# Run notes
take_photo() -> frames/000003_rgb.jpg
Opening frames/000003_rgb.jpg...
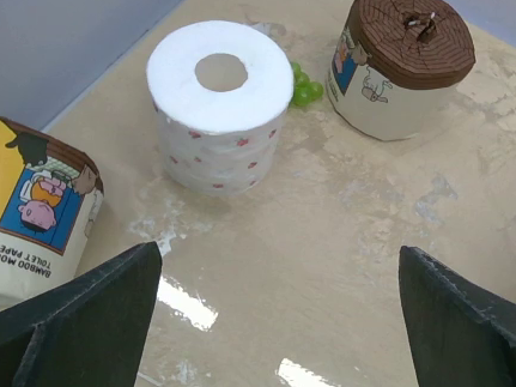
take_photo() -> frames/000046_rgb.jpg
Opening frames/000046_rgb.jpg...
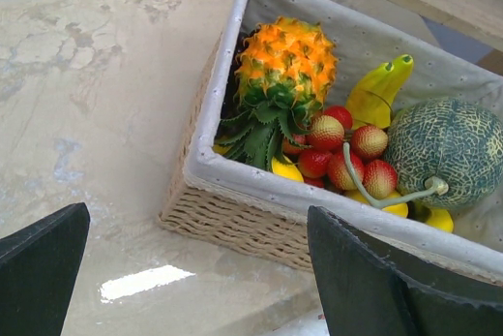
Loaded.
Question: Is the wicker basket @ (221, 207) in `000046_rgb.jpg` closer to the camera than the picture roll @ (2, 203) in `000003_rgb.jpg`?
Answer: no

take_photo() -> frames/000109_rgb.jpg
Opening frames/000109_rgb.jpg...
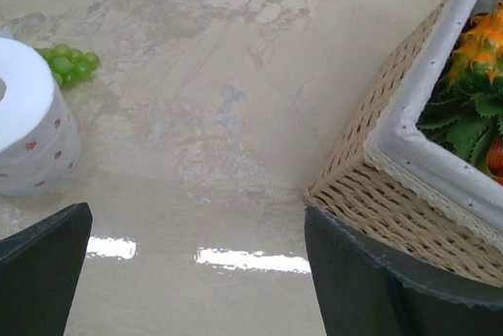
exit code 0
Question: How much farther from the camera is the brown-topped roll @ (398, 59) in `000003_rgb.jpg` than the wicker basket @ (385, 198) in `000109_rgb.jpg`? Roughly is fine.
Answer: 3 inches

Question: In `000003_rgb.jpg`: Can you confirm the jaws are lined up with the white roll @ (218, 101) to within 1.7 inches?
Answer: no

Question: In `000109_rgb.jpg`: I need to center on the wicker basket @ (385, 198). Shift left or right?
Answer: right

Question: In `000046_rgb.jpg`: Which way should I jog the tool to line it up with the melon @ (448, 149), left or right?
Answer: right

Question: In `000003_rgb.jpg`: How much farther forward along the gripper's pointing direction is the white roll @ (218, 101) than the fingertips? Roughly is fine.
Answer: 8 inches

